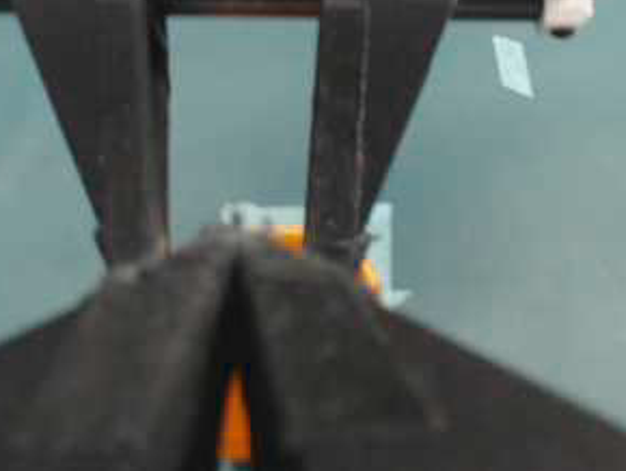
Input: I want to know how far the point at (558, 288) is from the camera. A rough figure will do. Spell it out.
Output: Four hundred seventy millimetres
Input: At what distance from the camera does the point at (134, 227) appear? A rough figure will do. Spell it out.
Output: Two hundred seven millimetres
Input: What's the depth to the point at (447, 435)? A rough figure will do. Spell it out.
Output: Sixty-eight millimetres
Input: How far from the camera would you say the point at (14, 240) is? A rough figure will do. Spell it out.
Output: Five hundred two millimetres
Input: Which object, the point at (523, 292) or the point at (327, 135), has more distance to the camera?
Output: The point at (523, 292)
